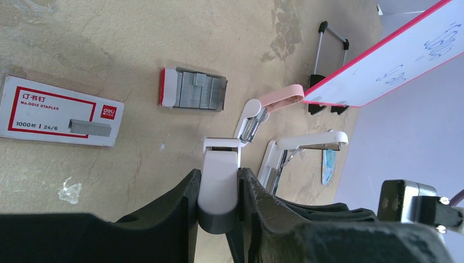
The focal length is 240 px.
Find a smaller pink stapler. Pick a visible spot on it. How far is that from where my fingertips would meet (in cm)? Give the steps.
Where the fingertips would meet: at (223, 173), depth ~ 14.8 cm
Smaller pink stapler: at (287, 96), depth ~ 28.7 cm
Forward = object depth - fingertip depth = 28.7 - 14.8 = 13.9 cm
Right of the fingertips ~ 7.1 cm
Down from the fingertips ~ -7.1 cm
Total distance = sqrt(forward**2 + right**2 + down**2) = sqrt(13.9**2 + 7.1**2 + (-7.1)**2) = 17.1 cm
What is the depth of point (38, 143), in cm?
16.1
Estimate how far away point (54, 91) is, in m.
0.149
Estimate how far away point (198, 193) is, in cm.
11.5
